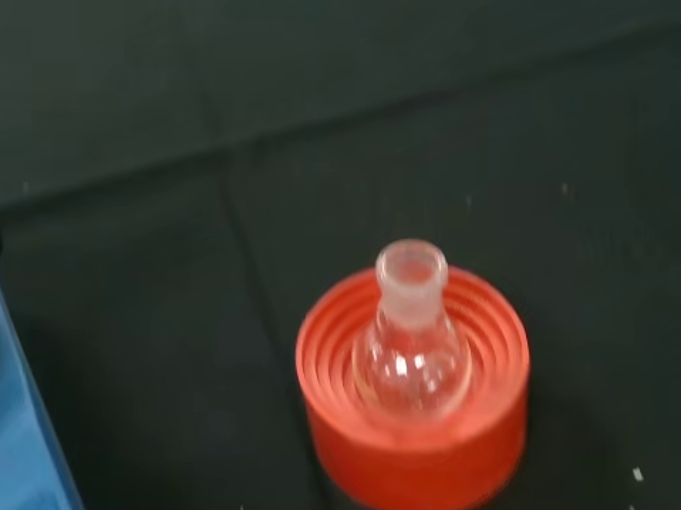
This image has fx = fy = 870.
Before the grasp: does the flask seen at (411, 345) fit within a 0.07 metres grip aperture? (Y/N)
Y

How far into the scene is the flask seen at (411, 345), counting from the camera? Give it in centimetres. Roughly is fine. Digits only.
34

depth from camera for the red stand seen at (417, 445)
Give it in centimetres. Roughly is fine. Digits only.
33

